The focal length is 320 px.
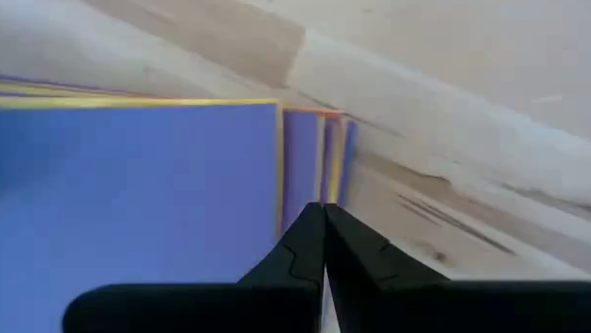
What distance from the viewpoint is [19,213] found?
18.7cm

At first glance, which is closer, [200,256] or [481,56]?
[481,56]

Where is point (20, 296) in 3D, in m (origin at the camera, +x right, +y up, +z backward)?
(-0.164, -0.078, -0.190)

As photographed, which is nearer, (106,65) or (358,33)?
(358,33)

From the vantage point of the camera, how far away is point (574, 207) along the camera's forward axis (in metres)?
0.12

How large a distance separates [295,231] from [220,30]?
0.12m

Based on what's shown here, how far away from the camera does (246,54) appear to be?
153mm

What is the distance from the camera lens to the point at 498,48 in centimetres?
12.8

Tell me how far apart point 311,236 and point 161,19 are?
5.72 inches

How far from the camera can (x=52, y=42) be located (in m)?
0.18

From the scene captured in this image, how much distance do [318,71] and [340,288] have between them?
0.10 metres

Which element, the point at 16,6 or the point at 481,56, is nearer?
the point at 481,56

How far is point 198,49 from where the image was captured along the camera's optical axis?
15.9 cm

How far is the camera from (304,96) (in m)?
0.15

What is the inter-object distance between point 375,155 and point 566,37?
0.09 m

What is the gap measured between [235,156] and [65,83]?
0.11 m

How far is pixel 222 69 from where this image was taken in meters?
0.16

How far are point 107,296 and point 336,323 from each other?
13.0 cm

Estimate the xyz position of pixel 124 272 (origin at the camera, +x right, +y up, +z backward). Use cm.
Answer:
(-9.4, -5.8, -17.5)

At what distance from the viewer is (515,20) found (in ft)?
0.41

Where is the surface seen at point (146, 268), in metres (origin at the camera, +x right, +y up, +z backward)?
(-0.081, -0.055, -0.171)
